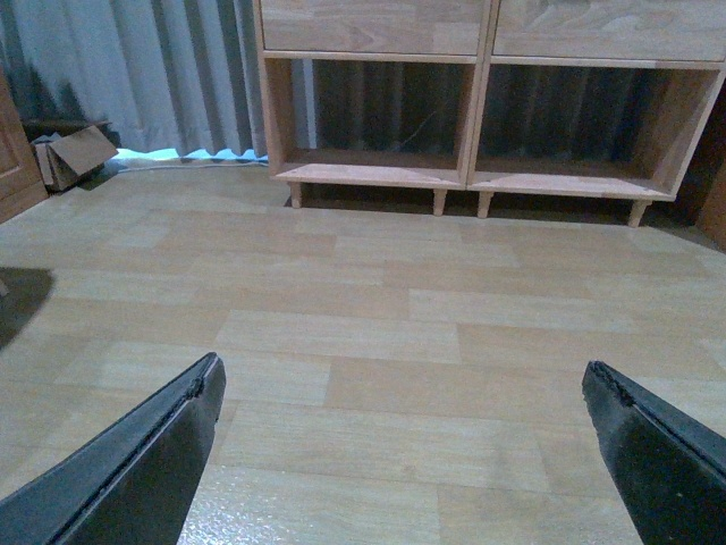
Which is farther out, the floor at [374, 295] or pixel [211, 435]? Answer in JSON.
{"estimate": "floor at [374, 295]"}

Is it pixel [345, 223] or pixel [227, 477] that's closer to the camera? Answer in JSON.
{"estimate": "pixel [227, 477]"}

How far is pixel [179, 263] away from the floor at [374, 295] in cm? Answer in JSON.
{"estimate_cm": 50.7}

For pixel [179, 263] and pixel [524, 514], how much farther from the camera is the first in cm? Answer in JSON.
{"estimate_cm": 53.5}

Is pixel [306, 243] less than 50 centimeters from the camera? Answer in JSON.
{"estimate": false}

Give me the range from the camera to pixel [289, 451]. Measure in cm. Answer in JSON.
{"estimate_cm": 68.3}

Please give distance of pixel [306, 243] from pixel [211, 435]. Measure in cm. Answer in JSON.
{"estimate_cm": 116.6}

